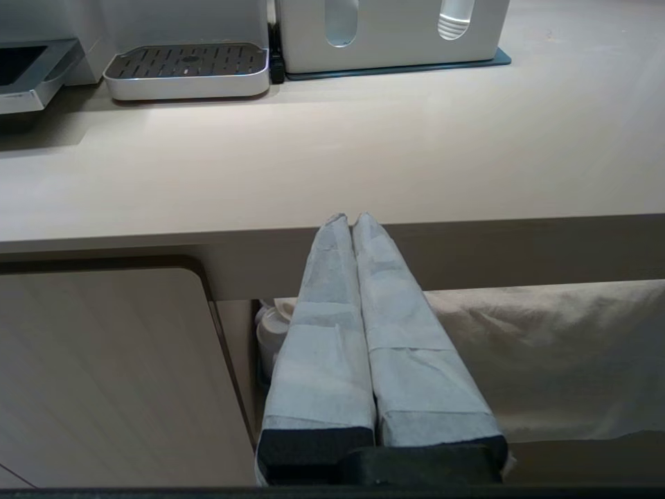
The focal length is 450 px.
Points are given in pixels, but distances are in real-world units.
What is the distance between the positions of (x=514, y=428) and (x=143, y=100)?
74.5cm

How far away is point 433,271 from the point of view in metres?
0.427

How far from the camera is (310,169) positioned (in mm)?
431

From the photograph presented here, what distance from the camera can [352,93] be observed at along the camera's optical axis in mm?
535

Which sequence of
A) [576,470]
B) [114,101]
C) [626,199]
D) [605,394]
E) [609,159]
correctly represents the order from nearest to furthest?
[626,199] < [609,159] < [114,101] < [605,394] < [576,470]

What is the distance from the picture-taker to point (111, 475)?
0.742 m

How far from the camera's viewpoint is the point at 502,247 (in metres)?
0.409

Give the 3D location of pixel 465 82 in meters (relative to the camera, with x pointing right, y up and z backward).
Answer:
(0.163, 0.205, -0.561)

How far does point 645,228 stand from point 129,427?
2.146 feet

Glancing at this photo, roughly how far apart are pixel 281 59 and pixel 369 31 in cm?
11.1

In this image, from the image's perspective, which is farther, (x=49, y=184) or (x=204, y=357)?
(x=204, y=357)

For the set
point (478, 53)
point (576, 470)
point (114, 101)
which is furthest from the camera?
point (576, 470)

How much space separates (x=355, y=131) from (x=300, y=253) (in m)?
0.163

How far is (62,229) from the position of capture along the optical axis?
14.49 inches

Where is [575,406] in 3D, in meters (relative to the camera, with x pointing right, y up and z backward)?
(0.406, -0.263, -0.765)

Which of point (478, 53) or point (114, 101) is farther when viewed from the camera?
point (478, 53)

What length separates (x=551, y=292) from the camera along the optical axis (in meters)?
0.724

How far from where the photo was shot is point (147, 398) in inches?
21.73

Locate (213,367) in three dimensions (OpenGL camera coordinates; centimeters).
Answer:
(-13.7, -13.6, -51.0)

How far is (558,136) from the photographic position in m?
0.478

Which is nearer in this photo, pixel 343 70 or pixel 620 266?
pixel 620 266

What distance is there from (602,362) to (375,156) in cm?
56.6

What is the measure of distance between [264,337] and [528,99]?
1.572ft
